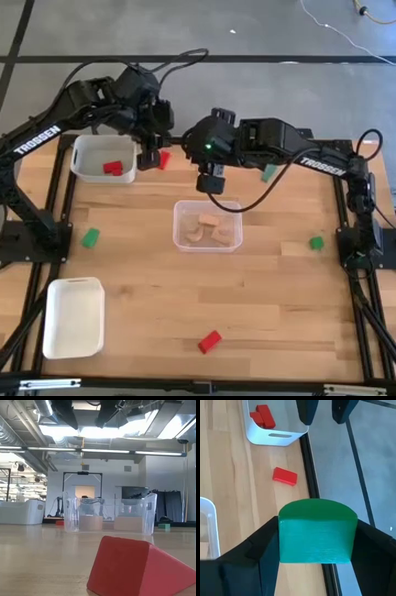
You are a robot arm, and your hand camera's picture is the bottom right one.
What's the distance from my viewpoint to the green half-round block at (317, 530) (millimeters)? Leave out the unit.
89
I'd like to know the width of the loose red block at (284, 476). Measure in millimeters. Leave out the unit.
36
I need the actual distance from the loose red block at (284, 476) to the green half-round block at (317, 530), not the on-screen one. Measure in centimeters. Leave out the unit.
36.7
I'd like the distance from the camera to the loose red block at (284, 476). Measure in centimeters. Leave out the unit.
44.9
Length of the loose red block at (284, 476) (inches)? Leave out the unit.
2.6
